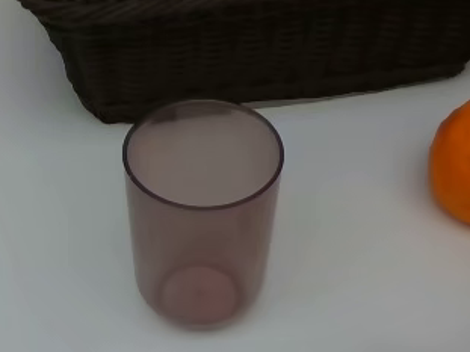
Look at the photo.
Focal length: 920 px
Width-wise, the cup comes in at 6.4 cm.
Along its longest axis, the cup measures 10.9 cm.
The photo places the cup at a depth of 42.8 cm.
